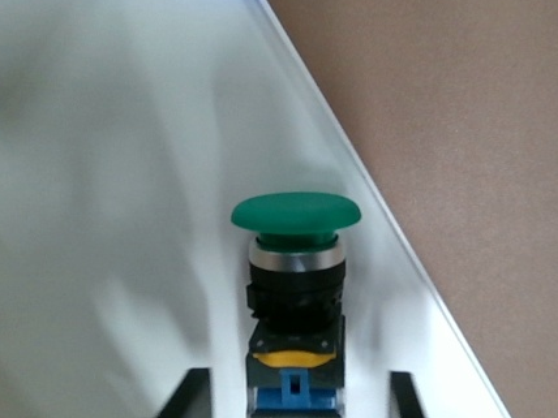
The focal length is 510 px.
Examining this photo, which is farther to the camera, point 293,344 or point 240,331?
point 240,331

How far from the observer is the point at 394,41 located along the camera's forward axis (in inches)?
9.04

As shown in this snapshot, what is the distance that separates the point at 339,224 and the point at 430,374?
8.5cm

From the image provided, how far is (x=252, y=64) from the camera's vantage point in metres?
0.197

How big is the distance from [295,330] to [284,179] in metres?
0.065

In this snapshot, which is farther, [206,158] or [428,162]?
[428,162]

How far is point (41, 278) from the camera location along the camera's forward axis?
0.735 ft

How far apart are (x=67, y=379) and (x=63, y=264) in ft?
0.175

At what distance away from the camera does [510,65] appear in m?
0.224

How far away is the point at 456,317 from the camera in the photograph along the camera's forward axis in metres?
0.251

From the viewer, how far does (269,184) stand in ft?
0.670

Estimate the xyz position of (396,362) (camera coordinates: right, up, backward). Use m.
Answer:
(0.048, -0.063, -0.201)

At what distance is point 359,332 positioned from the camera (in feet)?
0.659

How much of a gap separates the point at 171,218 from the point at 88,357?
7.5 cm

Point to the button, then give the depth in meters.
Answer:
(295,317), 0.164 meters

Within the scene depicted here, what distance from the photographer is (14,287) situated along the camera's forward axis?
8.90 inches

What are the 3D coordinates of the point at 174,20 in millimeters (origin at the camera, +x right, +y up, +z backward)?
(-39, 71, -195)

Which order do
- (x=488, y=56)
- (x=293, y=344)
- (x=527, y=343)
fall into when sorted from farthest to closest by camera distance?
(x=527, y=343), (x=488, y=56), (x=293, y=344)
